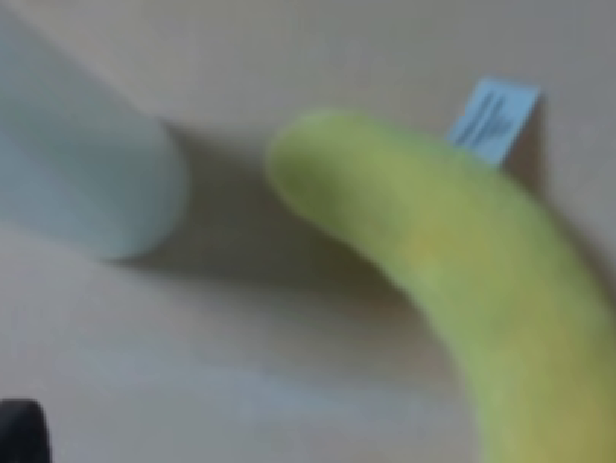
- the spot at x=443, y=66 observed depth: 30.7cm
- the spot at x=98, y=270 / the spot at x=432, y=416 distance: 12.1cm
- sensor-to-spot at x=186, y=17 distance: 32.7cm
